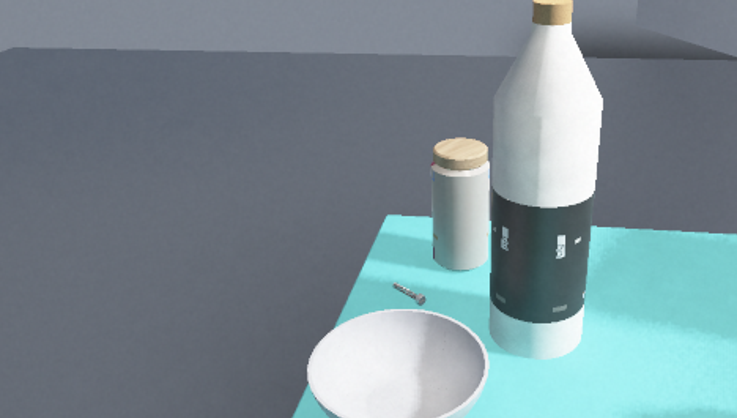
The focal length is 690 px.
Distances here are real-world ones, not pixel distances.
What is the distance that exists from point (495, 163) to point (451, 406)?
0.669 ft

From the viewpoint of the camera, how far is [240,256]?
261.3cm

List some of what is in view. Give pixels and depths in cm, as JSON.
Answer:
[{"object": "bottle", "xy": [542, 190], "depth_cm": 54.6}, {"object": "jar", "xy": [460, 204], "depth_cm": 71.7}]

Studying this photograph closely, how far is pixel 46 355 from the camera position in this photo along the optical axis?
7.090 ft

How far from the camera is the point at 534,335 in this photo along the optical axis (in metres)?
0.610

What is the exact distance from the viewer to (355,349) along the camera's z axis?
0.615 m

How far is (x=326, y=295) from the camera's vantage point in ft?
7.677

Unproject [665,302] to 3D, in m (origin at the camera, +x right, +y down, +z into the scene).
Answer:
(0.303, 0.095, 0.684)

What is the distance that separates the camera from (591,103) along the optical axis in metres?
0.524

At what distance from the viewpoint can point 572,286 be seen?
1.942ft

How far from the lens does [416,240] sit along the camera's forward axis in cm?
83.0

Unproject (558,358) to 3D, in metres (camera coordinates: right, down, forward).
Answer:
(0.174, 0.136, 0.620)
